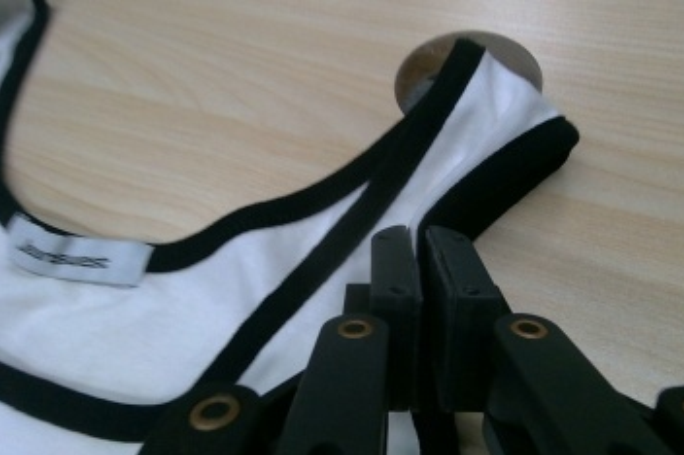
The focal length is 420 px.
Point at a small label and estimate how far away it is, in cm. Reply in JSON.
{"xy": [61, 257], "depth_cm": 14.1}
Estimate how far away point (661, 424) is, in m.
0.054
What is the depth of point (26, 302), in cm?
13.5
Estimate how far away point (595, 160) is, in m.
0.129
